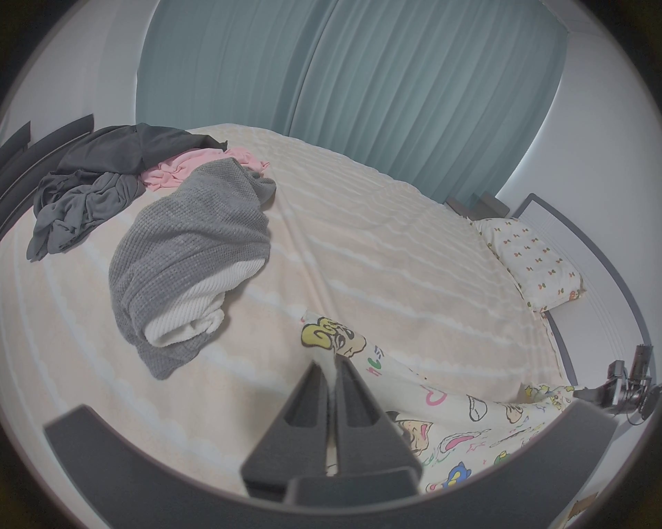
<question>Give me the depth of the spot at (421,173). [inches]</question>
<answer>around 45.7 inches</answer>
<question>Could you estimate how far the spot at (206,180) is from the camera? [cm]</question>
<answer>around 16.8 centimetres</answer>
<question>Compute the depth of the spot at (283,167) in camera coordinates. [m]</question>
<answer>around 0.479 metres</answer>
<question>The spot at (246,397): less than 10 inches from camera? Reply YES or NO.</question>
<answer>YES</answer>
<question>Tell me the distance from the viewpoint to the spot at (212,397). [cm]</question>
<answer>around 10.7 centimetres</answer>
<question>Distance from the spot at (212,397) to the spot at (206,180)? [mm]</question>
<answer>around 217 millimetres</answer>
